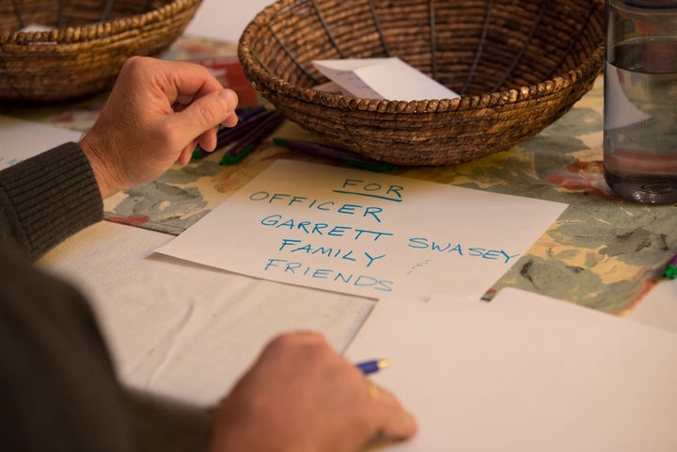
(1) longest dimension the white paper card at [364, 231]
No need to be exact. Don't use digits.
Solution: three hundred five millimetres
